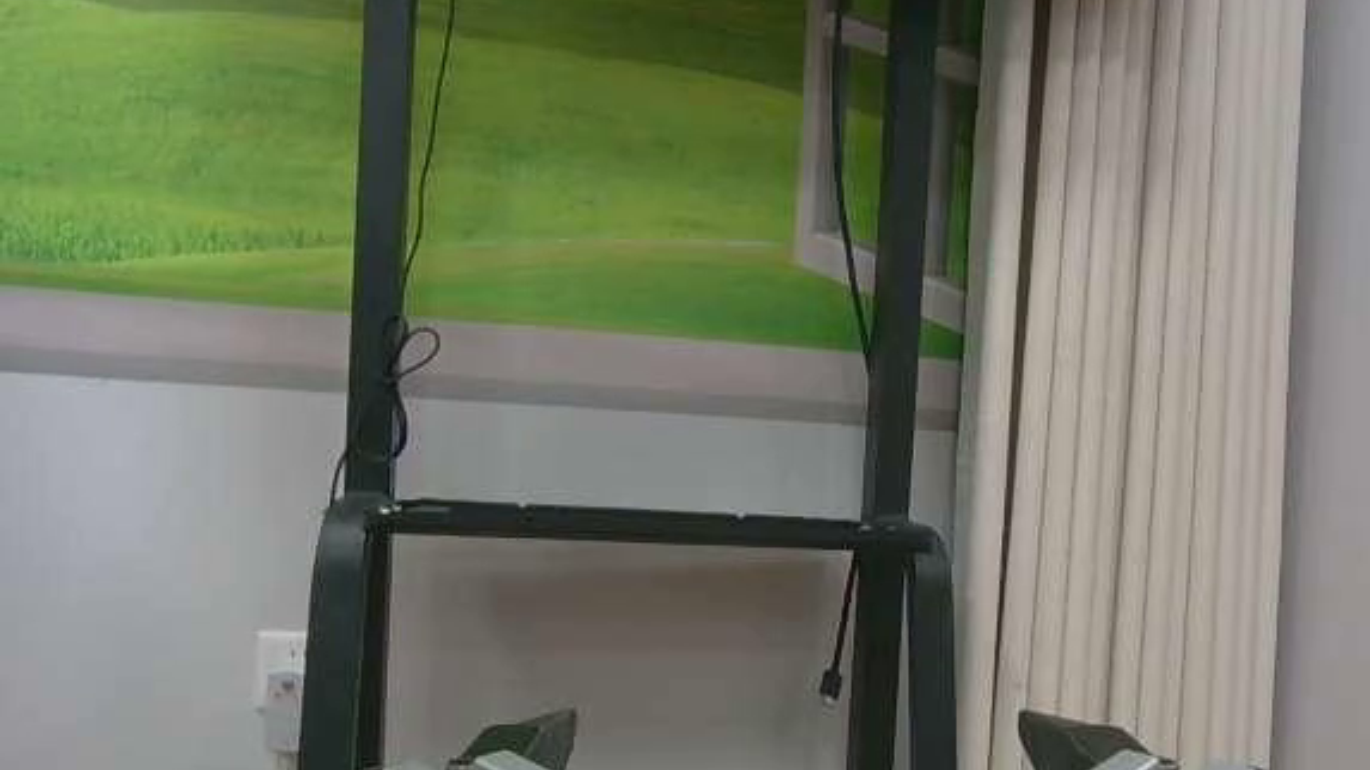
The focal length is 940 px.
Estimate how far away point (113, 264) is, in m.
0.928
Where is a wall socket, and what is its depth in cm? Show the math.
Location: (278, 649)
Edge pixels: (274, 752), (282, 632)
Size in pixels = sqrt((282 - 274)^2 + (752 - 632)^2) = 120 px
True size: about 12.3 cm
Depth = focal length * true size / size in pixels = 940 * 12.3 / 120 = 96.3 cm
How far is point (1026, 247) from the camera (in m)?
0.993
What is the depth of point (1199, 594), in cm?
101.9
